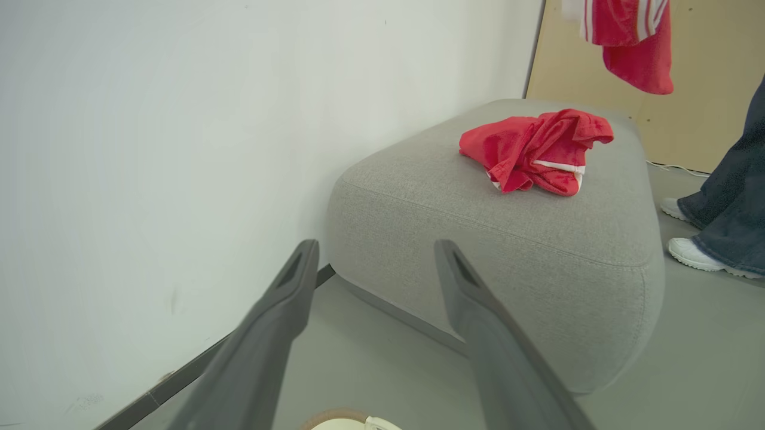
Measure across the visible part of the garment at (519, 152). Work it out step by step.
Physical span: about 18.5 cm
Endpoints: (459, 152), (584, 152)
Apparent span = 584 - 459 = 125 px
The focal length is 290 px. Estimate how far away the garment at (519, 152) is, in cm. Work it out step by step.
Depth = focal length * physical span / apparent span = 290 * 18.5 / 125 = 42.9 cm
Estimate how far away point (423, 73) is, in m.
0.845
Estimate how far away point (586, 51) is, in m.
1.451
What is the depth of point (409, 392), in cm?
53.1
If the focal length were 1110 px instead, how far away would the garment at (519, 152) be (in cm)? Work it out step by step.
Depth = focal length * physical span / apparent span = 1110 * 18.5 / 125 = 164.3 cm
